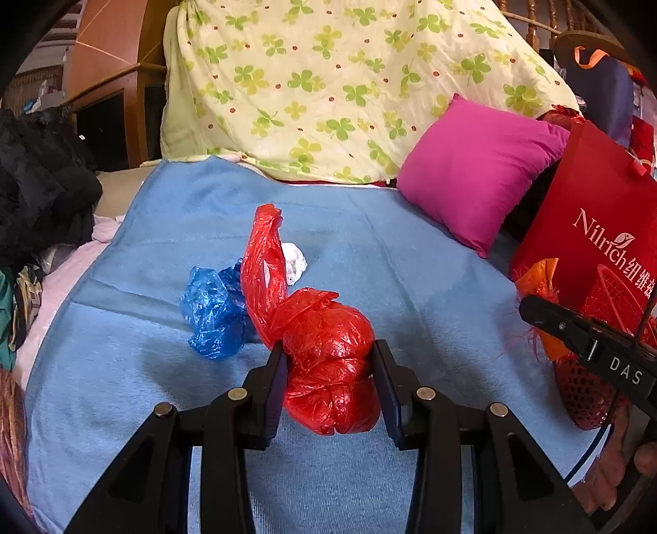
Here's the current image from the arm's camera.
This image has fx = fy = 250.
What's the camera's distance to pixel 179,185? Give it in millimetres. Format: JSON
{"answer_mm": 465}
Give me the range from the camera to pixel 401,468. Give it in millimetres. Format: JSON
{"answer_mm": 155}
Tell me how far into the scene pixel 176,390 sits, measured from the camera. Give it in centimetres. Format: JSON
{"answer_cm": 18.6}
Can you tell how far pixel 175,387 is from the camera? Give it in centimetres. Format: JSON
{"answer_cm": 18.8}
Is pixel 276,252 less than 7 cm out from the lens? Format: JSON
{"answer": false}
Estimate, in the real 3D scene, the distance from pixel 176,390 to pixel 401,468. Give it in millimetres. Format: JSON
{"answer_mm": 206}
